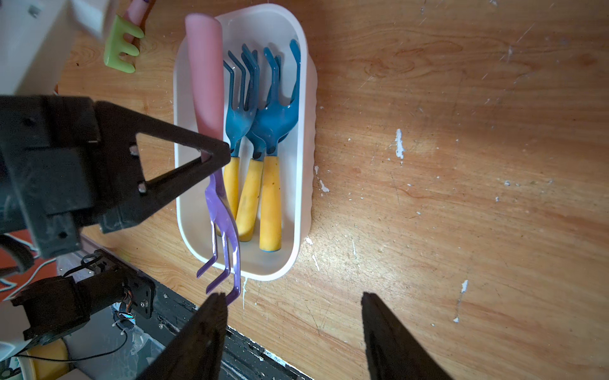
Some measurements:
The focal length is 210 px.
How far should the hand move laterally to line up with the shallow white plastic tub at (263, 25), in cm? left by 3.6 centimetres
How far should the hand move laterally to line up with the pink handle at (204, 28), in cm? left by 6.8 centimetres
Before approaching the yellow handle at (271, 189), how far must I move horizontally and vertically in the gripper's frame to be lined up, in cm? left by 3.2 centimetres, down by 2.3 centimetres
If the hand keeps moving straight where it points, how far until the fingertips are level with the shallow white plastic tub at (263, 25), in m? approximately 0.190 metres
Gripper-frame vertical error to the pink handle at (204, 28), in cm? up by 11.3 centimetres
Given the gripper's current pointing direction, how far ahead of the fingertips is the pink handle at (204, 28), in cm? approximately 11.7 centimetres
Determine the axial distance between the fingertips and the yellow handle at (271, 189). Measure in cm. approximately 15.2 centimetres
